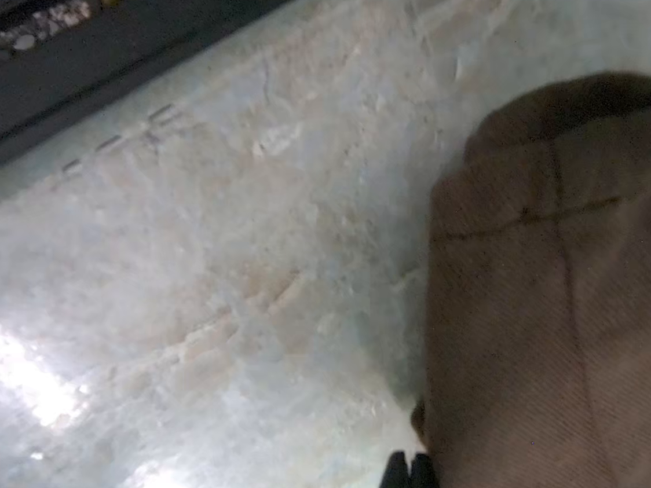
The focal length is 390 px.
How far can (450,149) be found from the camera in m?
0.089

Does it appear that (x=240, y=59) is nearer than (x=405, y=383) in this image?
Yes

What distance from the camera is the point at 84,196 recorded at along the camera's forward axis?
8.6 cm

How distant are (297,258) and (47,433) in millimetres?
63

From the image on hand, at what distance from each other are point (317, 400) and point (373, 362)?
16 mm

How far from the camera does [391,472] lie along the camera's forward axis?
83 millimetres

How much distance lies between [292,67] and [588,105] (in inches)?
2.83

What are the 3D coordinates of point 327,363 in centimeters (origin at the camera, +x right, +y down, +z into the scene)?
(0.2, 2.8, 9.9)

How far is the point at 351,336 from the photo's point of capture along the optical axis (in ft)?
0.322

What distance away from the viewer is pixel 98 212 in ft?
0.286

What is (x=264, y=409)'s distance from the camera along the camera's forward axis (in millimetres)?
101

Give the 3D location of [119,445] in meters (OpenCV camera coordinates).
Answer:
(-0.044, 0.043, 0.099)

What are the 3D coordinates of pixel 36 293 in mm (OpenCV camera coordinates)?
(-54, 9, 90)

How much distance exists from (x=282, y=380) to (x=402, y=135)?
0.062 metres

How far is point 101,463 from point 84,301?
0.037 metres

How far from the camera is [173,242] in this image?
9.0 centimetres

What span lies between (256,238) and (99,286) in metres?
0.031

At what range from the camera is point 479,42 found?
84mm

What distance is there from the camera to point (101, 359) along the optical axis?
0.094 metres
